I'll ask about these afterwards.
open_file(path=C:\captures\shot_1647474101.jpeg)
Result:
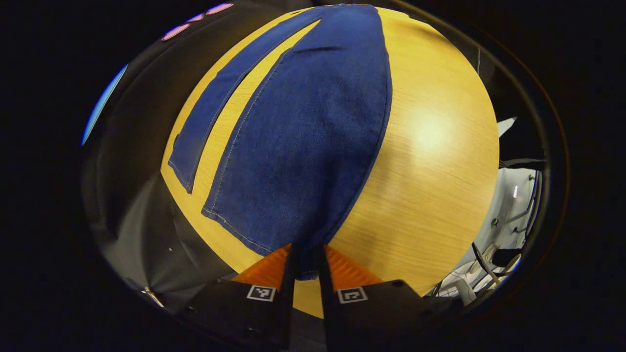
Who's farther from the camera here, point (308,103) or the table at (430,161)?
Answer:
point (308,103)
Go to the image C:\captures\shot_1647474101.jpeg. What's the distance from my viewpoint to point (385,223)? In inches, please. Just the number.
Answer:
4.9
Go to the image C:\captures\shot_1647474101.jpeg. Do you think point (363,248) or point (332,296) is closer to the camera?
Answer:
point (332,296)
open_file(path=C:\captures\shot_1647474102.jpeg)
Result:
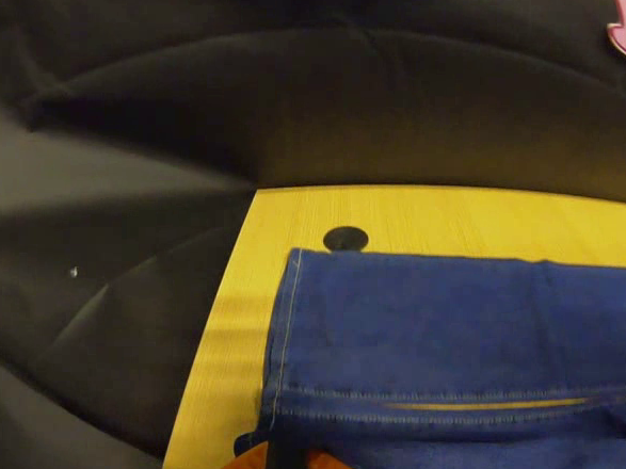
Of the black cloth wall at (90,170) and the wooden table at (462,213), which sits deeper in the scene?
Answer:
wooden table
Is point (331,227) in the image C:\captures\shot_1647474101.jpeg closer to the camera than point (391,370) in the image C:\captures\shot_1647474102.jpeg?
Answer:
Yes.
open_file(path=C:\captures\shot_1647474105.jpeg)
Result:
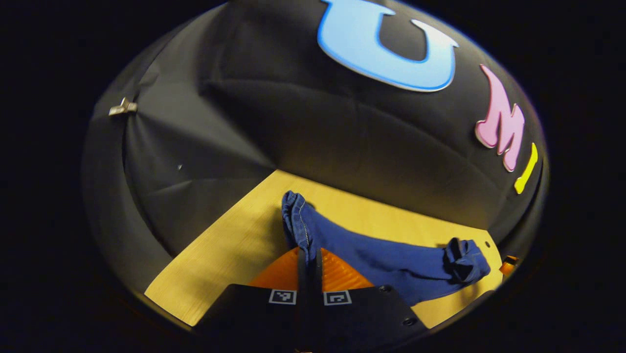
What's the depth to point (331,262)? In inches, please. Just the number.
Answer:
4.1
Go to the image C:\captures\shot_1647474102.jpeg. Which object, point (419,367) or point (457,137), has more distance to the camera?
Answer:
point (457,137)
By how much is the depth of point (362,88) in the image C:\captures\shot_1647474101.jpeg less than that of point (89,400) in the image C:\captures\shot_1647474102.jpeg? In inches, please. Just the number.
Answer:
7.8
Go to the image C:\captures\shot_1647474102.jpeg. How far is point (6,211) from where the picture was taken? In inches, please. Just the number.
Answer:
12.3
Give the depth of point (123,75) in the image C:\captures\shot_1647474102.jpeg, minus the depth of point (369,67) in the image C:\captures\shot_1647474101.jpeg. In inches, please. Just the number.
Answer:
6.7
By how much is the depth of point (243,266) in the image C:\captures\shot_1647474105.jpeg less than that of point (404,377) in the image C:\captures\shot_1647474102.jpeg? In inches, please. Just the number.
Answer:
3.5
